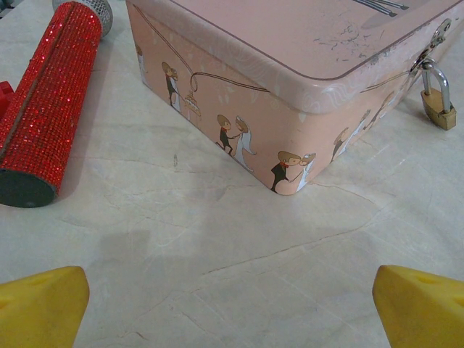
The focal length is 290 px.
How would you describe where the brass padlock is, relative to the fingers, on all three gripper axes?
6.5 inches right, 0.9 inches up, 5.9 inches forward.

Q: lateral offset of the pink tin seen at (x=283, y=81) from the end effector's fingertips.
0.9 inches right.

